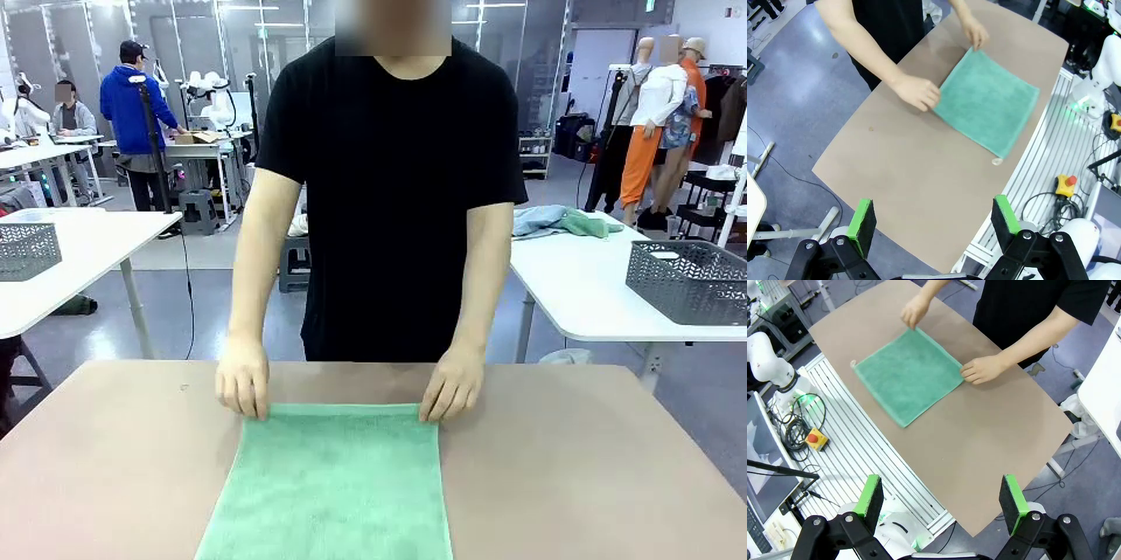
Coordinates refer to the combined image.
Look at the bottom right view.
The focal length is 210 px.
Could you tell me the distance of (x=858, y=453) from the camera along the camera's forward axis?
2.787 ft

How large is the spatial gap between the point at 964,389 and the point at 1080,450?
1509mm

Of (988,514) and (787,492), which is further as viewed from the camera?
(787,492)

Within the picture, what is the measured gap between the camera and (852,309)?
91.1cm

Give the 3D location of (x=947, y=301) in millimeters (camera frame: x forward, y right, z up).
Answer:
(2076, 138, 1358)

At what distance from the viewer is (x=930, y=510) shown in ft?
2.59

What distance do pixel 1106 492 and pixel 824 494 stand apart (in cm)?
226.9

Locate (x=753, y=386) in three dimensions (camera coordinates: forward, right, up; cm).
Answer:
(167.0, -197.7, 40.8)

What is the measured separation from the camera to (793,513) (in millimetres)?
746

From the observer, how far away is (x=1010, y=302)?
66.3 cm

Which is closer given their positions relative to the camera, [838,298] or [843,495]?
[843,495]

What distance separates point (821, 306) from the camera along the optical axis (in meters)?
2.06

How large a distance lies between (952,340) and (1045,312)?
400mm

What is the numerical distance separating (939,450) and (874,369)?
0.41m

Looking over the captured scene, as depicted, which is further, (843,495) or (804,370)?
(804,370)

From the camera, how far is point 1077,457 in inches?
62.56

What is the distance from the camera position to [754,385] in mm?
1685
